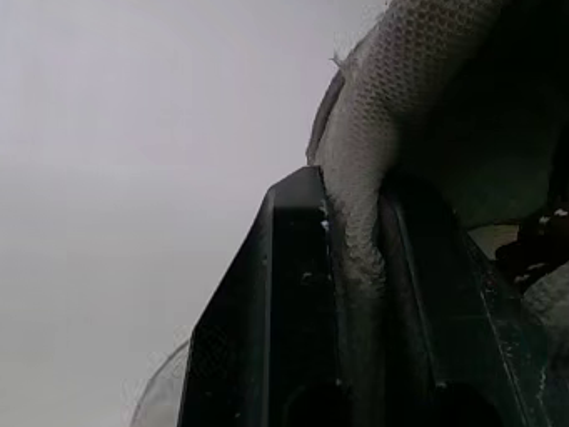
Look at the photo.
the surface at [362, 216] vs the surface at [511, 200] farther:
the surface at [511, 200]
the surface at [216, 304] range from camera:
7.1 cm
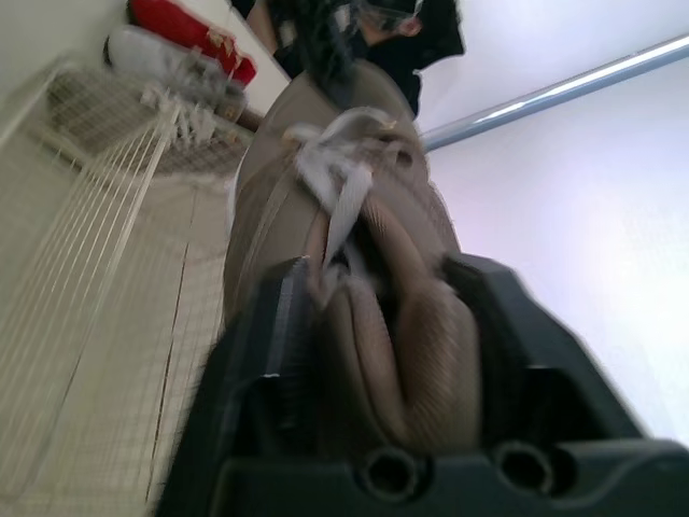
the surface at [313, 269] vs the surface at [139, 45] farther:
the surface at [139, 45]
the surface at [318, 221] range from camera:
10.2 cm
